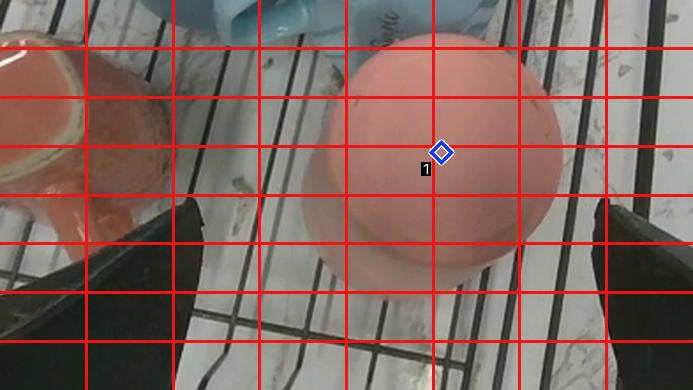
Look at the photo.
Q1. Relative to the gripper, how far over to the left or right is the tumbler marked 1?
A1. 0.011 meters right

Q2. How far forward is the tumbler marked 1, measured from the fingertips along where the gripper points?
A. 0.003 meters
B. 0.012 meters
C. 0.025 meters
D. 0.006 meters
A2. C.

